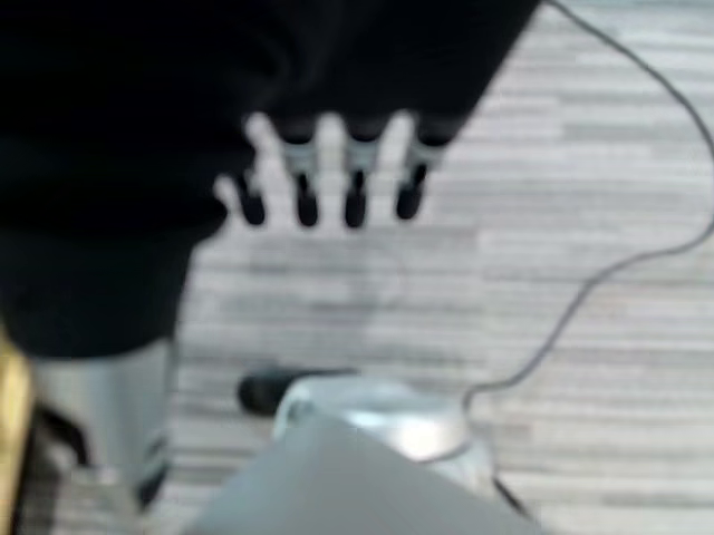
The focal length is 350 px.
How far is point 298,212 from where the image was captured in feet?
0.585

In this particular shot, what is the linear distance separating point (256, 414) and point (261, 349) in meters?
0.094

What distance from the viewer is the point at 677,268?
541 millimetres

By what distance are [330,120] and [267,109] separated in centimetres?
59.3

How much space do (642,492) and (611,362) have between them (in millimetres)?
172

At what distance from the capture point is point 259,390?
52.0 cm

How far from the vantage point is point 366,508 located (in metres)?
0.155

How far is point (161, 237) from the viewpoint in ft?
0.229

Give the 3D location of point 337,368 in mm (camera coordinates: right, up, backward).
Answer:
(-4, -127, -532)

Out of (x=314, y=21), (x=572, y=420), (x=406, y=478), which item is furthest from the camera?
(x=572, y=420)

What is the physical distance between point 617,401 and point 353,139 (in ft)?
1.895

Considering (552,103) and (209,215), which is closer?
(209,215)

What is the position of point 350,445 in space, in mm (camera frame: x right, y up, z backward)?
(6, -89, -195)

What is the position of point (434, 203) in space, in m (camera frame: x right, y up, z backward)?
(0.158, 0.136, -0.588)

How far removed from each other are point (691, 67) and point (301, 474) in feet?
3.072

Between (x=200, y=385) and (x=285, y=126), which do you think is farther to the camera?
(x=200, y=385)

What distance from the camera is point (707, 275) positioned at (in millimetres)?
537

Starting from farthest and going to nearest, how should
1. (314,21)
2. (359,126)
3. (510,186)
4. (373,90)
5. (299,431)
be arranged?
(510,186) → (299,431) → (359,126) → (373,90) → (314,21)

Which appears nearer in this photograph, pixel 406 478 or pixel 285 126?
pixel 285 126

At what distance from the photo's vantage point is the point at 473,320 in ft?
1.762

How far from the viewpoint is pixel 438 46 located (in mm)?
81

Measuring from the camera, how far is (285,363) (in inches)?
21.26

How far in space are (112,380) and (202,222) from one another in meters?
0.053
